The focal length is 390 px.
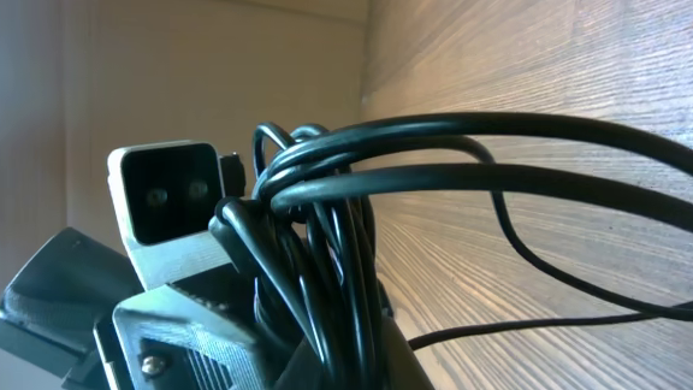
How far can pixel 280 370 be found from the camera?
0.107m

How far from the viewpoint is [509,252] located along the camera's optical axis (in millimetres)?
312

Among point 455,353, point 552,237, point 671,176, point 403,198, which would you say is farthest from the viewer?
point 403,198

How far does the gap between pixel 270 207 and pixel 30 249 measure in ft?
3.127

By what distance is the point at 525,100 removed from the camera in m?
0.301

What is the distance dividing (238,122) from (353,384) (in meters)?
0.799

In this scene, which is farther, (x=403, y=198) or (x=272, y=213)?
(x=403, y=198)

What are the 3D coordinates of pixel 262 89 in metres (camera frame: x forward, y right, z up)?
(0.818, -0.174, 0.220)

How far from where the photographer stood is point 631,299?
0.659ft

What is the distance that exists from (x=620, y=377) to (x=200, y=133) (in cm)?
78.7

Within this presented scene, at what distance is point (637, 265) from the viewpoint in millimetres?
202

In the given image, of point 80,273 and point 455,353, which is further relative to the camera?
point 455,353

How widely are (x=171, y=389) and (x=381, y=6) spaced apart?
73.7 cm

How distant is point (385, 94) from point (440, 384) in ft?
1.514

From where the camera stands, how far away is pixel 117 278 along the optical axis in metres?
0.221

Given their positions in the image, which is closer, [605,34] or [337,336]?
[337,336]

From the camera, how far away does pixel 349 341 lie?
8.0 centimetres

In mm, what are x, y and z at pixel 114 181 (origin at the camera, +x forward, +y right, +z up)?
(167, -98, 6)

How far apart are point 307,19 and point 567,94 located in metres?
0.672

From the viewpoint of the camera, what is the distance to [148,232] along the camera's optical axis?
6.75 inches

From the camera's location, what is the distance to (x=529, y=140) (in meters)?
0.294

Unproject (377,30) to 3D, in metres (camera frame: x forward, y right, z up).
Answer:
(0.756, 0.060, 0.321)

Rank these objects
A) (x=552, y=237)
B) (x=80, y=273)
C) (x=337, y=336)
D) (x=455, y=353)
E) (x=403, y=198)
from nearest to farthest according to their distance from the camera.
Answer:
(x=337, y=336), (x=80, y=273), (x=552, y=237), (x=455, y=353), (x=403, y=198)
